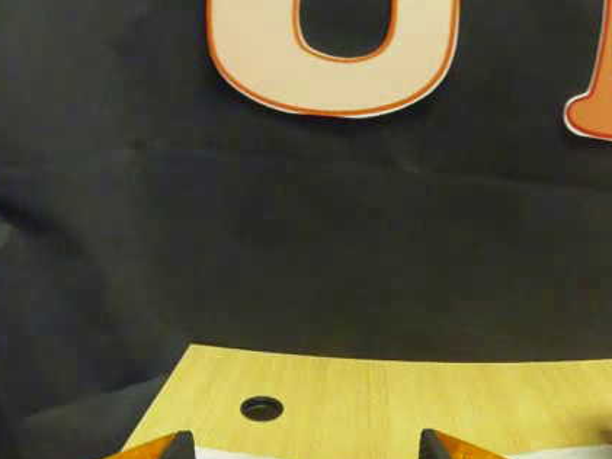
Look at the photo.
The wooden table at pixel [397, 407] and the spot at pixel [240, 362]: how much farther off is the second one in centimetres? Format: JSON

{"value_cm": 9.9}

The spot at pixel [505, 51] and the tabletop at pixel [259, 407]: how much farther off is the second one in centimetres? Format: JSON

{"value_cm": 11.5}

Compute the norm of the vector from the wooden table at pixel [397, 407] to the tabletop at pixel [259, 407]. Give it in centimetres. Format: JSON

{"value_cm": 18.4}

Give me the range from the camera to the spot at pixel [358, 96]. Give it in centimetres. Format: JSON

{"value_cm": 51.1}

Where along the depth axis is the spot at pixel [388, 211], counting from the camera in centimetres? Format: JSON

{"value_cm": 56.8}

